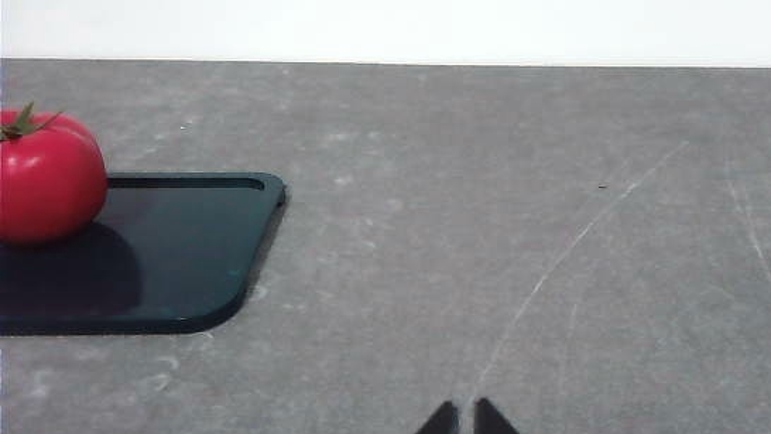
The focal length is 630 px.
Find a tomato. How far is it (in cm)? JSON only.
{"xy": [51, 163], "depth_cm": 33.5}
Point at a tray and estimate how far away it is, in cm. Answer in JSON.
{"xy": [161, 263], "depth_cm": 35.2}
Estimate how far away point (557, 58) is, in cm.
68.4
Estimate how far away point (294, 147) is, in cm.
49.9
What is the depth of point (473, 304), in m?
0.34
